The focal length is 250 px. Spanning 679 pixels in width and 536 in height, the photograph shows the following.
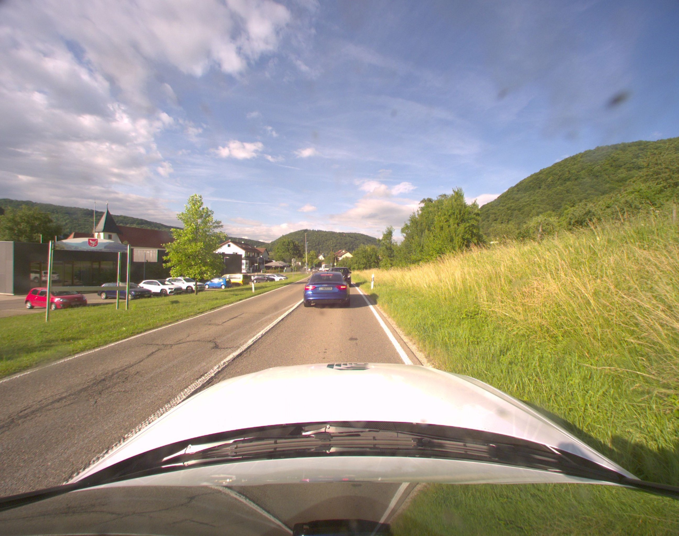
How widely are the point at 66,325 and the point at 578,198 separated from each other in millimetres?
81475

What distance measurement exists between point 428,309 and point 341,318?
2795mm

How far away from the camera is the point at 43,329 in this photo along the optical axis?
8022mm

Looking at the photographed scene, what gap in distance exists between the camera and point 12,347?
6.09m

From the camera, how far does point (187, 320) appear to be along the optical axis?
25.0 ft

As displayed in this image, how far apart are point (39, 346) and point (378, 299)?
1018 centimetres

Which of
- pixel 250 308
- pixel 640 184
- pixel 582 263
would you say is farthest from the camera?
pixel 640 184

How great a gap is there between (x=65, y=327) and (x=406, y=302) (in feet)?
37.3

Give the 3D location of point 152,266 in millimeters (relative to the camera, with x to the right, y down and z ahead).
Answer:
(-27132, 15, 35894)

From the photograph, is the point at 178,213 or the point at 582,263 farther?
the point at 178,213

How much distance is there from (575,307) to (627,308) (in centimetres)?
53

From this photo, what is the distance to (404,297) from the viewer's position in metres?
10.6

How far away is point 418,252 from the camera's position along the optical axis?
21506 mm

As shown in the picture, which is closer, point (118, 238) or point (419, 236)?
point (419, 236)

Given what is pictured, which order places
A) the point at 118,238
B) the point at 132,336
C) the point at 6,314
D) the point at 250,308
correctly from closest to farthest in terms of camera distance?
the point at 132,336, the point at 250,308, the point at 6,314, the point at 118,238

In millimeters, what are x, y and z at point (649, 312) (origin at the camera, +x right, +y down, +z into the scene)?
(3936, 582, 3278)

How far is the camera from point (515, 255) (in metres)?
9.63

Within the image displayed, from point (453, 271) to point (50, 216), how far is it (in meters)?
84.4

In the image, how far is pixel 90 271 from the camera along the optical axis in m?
30.0

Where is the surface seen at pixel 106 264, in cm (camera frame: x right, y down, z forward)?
(-2991, -28, 3193)

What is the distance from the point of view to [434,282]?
10069mm

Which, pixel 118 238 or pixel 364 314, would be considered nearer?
pixel 364 314

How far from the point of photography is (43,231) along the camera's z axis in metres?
54.1
